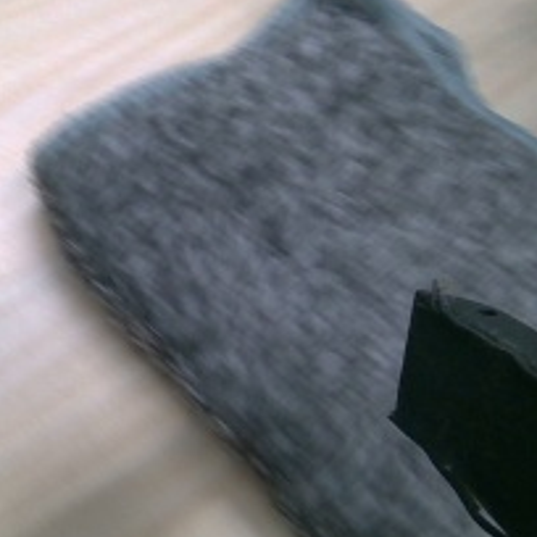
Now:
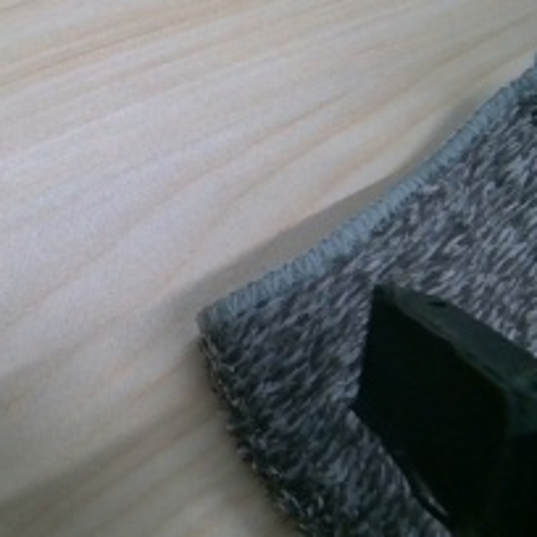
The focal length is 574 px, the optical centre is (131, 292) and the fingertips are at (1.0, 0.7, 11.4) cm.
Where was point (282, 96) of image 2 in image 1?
[120, 14]
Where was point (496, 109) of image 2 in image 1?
[288, 3]
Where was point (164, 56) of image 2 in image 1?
out of view
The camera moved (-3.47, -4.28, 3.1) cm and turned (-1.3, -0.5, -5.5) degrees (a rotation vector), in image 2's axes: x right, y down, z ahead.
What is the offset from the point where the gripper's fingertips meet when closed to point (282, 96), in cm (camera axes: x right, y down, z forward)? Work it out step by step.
Same point in image 1: (120, 14)
Lens distortion: small
Corrected for the turn = (120, 14) rotated by (1.3, 0.5, 5.5) degrees = (153, -2)
Shift in x = 153 - 282 = -129 px
Pixels from centre = 153 - 131 = 22 px
Depth = (focal length * move right - pixels from centre * move ahead) / shift = (574 * (-3.47) - 22 * 3.1) / (-129) = (-1991.78 - 68.2) / (-129) = -2059.98 / (-129) = 16.0 cm
Right of the camera = (x - centre x) * depth / focal length = (282 - 131) * 16.0 / 574 = 4.2 cm
Down from the camera = (y - centre y) * depth / focal length = (96 - 292) * 16.0 / 574 = -5.5 cm
From the fingertips = (right, down, depth) - fingertips = (4.2, -5.5, 16.0) - (1.0, 0.7, 11.4) = (3.2, -6.2, 4.6) cm
Is that point where the fingertips would close? no
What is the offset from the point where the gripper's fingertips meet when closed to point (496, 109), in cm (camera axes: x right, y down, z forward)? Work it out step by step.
Same point in image 1: (288, 3)
Lens distortion: small
Corrected for the turn = (288, 3) rotated by (1.3, 0.5, 5.5) degrees = (323, 3)
Shift in x = 323 - 496 = -173 px
Pixels from centre = 323 - 131 = 192 px
Depth = (focal length * move right - pixels from centre * move ahead) / shift = (574 * (-3.47) - 192 * 3.1) / (-173) = (-1991.78 - 595.2) / (-173) = -2586.98 / (-173) = 15.0 cm
Right of the camera = (x - centre x) * depth / focal length = (496 - 131) * 15.0 / 574 = 9.5 cm
Down from the camera = (y - centre y) * depth / focal length = (109 - 292) * 15.0 / 574 = -4.8 cm
From the fingertips = (right, down, depth) - fingertips = (9.5, -4.8, 15.0) - (1.0, 0.7, 11.4) = (8.5, -5.5, 3.6) cm
Is that point where the fingertips would close? no
